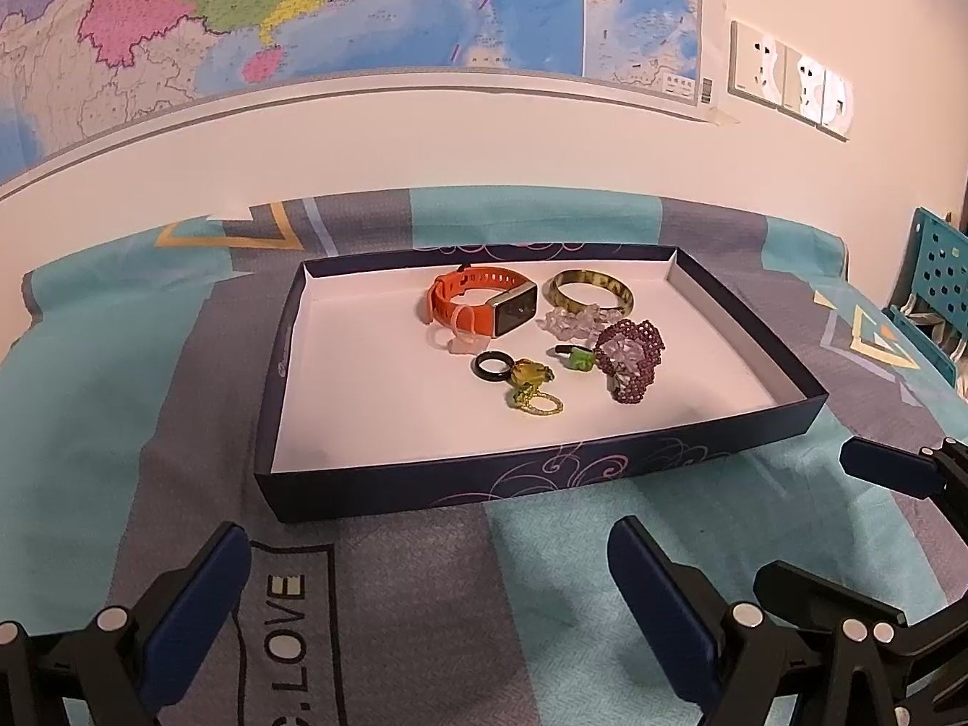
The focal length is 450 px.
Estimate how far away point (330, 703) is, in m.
0.120
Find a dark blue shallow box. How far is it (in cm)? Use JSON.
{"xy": [374, 421], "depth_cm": 21.6}
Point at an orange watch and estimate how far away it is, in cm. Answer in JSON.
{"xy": [510, 307], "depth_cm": 25.9}
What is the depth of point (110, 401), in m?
0.232
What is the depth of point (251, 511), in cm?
17.7
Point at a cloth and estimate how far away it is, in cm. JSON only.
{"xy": [494, 715], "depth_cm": 11.7}
